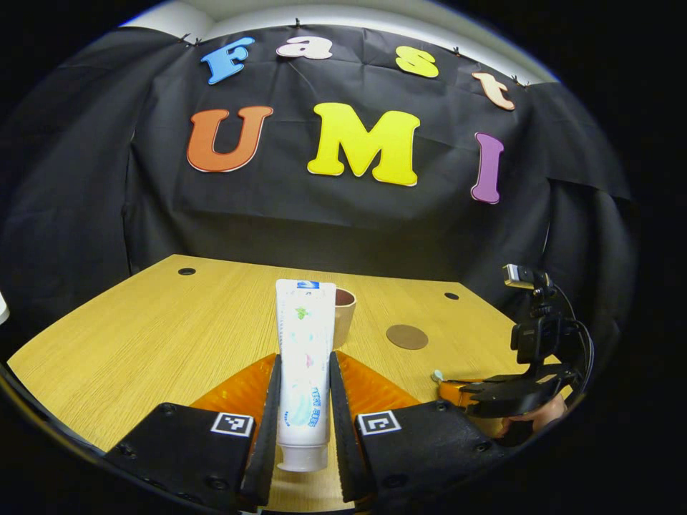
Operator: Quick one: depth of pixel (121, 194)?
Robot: 44.8 centimetres
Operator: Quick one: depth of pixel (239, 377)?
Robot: 10.4 centimetres
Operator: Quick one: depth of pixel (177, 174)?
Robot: 54.2 centimetres
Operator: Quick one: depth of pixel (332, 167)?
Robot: 63.3 centimetres
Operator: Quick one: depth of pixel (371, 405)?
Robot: 8.4 centimetres
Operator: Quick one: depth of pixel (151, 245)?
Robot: 58.5 centimetres
